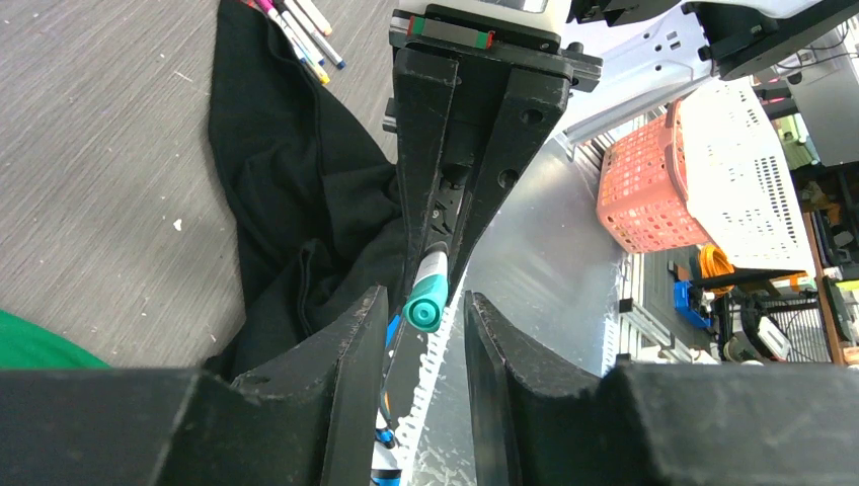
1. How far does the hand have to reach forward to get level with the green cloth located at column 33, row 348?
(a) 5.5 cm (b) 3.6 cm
(a)
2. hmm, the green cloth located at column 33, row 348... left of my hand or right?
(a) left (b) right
(a)
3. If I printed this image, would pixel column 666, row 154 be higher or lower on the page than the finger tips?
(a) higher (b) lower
(a)
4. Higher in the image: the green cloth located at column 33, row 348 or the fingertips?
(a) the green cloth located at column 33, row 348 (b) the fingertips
(b)
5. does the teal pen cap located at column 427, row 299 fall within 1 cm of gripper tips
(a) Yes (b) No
(b)
